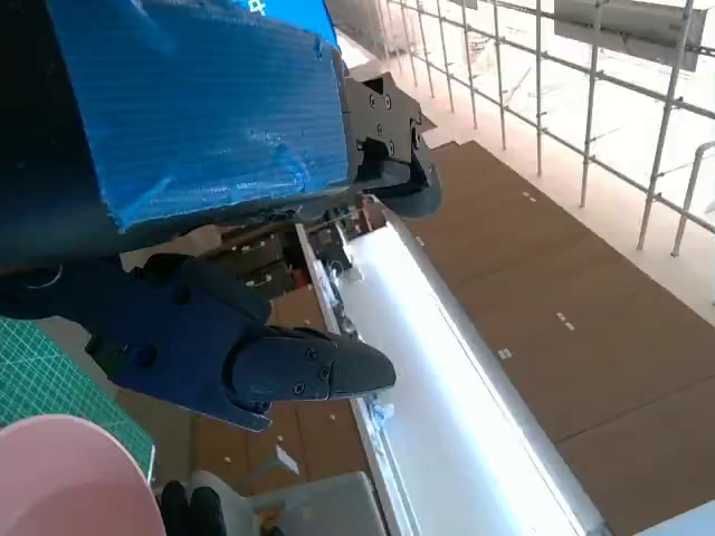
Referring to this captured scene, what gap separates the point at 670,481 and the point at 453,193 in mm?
1942

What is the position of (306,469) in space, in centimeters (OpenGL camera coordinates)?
(-20.8, -83.8, -183.7)

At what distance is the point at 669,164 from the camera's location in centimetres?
249.6

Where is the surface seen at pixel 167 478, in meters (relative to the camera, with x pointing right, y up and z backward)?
(-0.779, -0.857, -1.789)

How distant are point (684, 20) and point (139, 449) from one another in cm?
279.6

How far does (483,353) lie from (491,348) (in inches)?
3.79

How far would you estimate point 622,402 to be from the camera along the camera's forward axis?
1.60 meters

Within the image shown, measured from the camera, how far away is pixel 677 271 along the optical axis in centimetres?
237.7

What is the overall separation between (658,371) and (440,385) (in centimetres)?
105.8

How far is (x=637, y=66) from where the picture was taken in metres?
2.47

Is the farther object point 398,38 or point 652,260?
point 398,38

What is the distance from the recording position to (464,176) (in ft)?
9.80

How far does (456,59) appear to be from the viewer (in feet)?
13.87

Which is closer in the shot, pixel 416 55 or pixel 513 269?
pixel 513 269

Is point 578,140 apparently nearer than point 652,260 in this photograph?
No

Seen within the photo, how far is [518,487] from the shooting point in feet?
6.32

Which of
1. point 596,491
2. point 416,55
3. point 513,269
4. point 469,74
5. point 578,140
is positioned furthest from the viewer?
point 416,55

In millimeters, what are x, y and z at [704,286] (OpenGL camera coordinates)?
(1820, -82, -2266)

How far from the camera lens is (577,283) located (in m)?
2.06

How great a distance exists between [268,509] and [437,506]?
2.867 feet

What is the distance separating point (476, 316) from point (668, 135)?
1.58 meters

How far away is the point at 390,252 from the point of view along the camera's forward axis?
3414 millimetres

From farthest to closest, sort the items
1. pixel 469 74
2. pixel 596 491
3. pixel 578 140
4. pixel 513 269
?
pixel 469 74 → pixel 578 140 → pixel 513 269 → pixel 596 491
